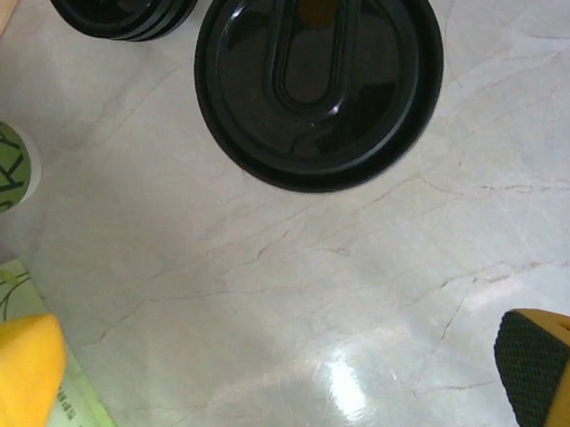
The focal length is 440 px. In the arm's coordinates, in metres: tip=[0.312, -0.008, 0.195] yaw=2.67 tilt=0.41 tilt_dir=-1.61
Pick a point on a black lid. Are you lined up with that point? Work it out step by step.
Black lid: pixel (319, 63)
Spot straight below the gripper: (332, 201)
Offset right in the picture ≈ 0.004 m
Offset up in the picture ≈ 0.066 m
Picture right, in the arm's axes = (cos(yaw), sin(yaw)) = (cos(2.67), sin(2.67)) = (-0.891, 0.454)
Picture up, in the arm's axes = (-sin(yaw), cos(yaw)) = (-0.454, -0.891)
Move = offset right * picture right + offset up * picture up = 0.004 * (-0.891, 0.454) + 0.066 * (-0.454, -0.891) = (-0.034, -0.057) m
Target = tip + move = (0.312, -0.008) + (-0.034, -0.057) = (0.278, -0.065) m
Length of the move = sqrt((-0.034)^2 + (-0.057)^2) = 0.066 m
Lined up (within 0.02 m)? 0.066 >= 0.02, so no
